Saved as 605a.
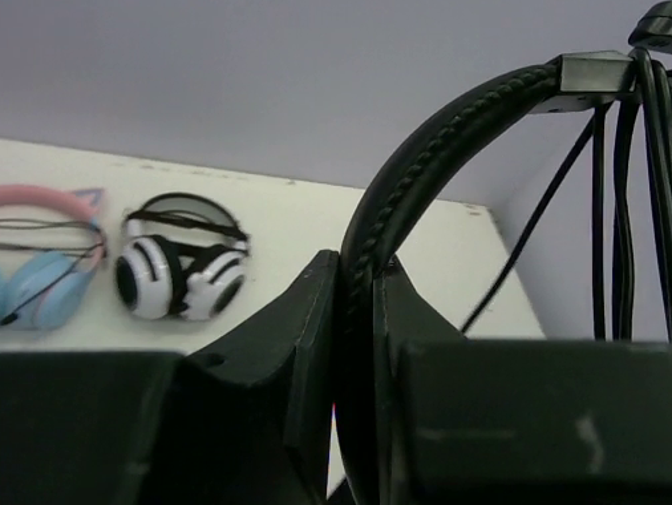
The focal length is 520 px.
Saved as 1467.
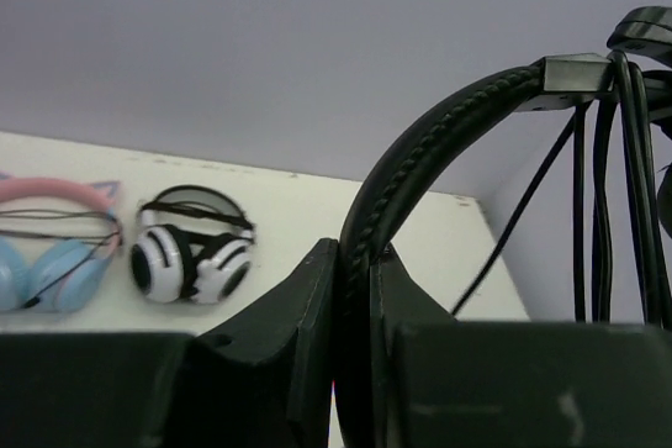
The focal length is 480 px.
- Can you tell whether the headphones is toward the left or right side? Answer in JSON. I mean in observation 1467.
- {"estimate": "left"}
